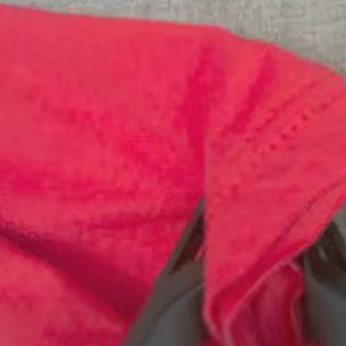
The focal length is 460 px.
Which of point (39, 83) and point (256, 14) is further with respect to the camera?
point (39, 83)

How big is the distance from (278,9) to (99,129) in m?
0.049

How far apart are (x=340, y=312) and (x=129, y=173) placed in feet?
0.193

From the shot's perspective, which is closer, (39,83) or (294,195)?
(294,195)

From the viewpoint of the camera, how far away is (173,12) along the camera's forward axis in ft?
0.332

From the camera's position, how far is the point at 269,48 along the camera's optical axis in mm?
87

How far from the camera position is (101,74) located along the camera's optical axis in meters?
0.108

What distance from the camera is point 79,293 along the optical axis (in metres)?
0.124

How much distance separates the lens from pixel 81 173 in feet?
0.385

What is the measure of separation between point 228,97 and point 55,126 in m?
0.049

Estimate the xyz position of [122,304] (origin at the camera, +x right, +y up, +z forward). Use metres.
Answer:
(-0.013, -0.033, 0.120)

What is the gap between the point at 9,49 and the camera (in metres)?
0.122

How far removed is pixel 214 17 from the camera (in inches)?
3.79

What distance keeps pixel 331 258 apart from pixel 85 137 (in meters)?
0.064

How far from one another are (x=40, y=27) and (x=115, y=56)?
2.5cm

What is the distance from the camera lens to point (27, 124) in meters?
0.122

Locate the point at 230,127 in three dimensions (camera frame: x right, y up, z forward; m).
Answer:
(0.011, 0.009, 0.088)

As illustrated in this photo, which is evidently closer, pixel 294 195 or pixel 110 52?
pixel 294 195

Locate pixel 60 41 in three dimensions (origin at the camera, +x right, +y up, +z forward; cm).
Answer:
(-2.7, 3.2, 11.4)

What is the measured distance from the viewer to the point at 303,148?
0.265 feet

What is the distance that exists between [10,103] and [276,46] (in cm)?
7.1
